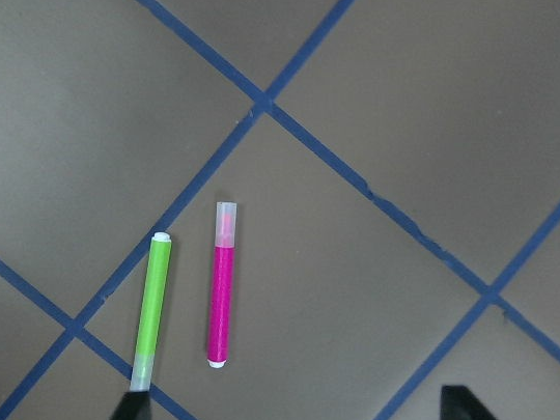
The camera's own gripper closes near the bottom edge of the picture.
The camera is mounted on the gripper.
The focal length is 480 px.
Question: Is moving up or moving down in the wrist cam view what aims the gripper at the pink pen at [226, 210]? Reply in plain English.
Answer: To point right at the pink pen, the image-frame shift for the gripper is up.

Question: how far left or right do the fingers have to go to be in line with the pink pen
Reply in plain English.
Answer: Taken left-right from the claw, the pink pen is located 37 mm to the left.

Question: How far forward, along the gripper's axis, is the pink pen from the tips of the jaws? Reply in plain English.
Answer: For the fingertips to be even with the pink pen, the arm must advance 224 mm.

